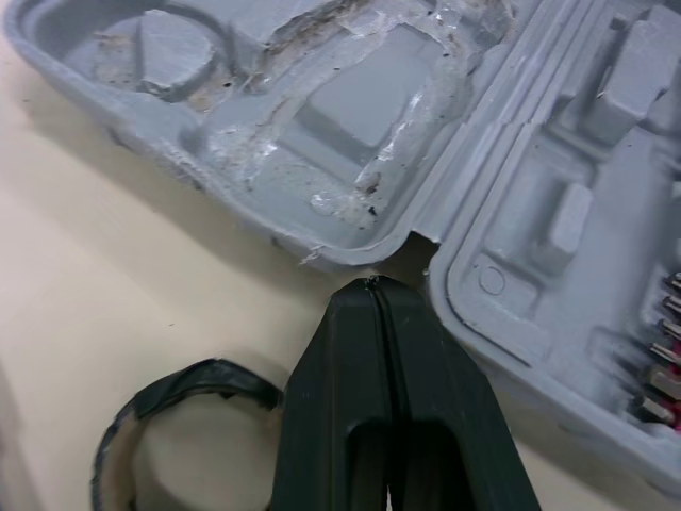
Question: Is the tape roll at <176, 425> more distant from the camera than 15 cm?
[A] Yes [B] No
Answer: B

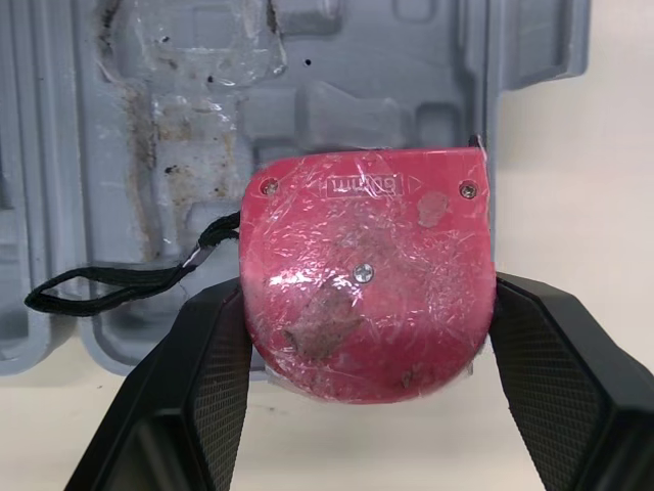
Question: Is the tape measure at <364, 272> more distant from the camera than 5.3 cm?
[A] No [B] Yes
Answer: B

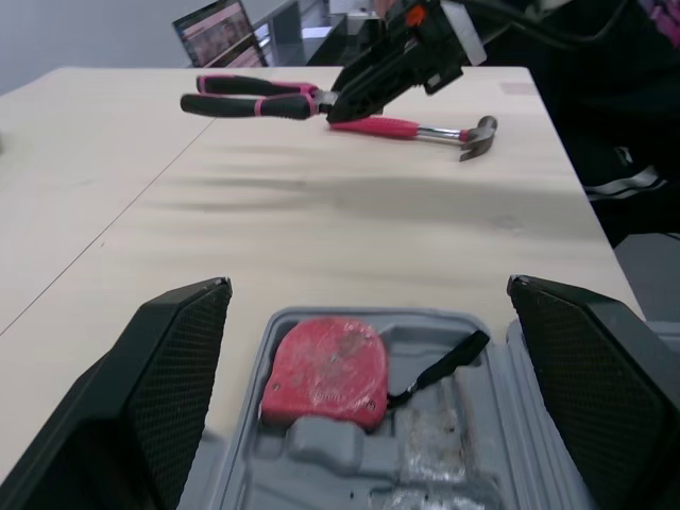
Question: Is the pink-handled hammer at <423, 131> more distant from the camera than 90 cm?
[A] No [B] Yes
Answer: A

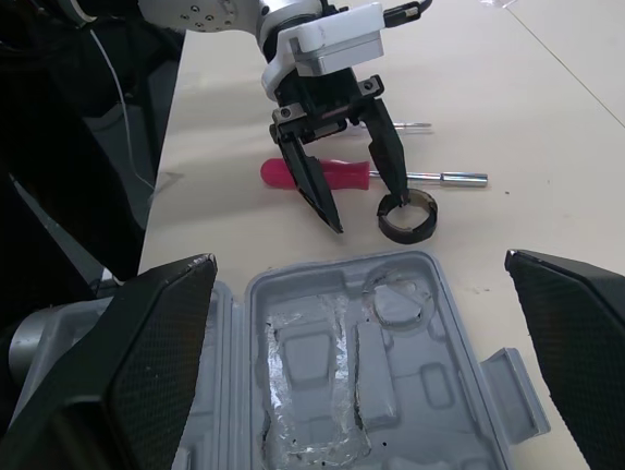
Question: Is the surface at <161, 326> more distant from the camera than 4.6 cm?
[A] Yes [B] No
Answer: A

